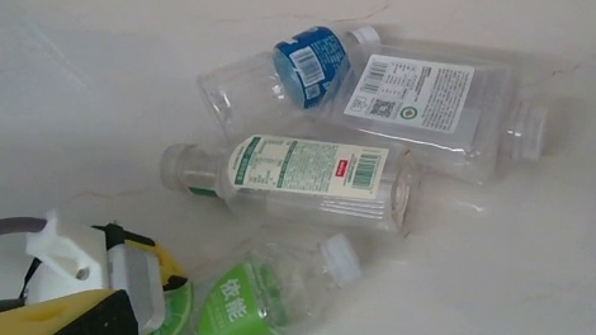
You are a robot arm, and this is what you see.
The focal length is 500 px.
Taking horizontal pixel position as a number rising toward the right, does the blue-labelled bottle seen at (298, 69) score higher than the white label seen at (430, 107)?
no

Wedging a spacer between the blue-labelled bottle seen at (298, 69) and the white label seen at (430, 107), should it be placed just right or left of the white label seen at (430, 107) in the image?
left

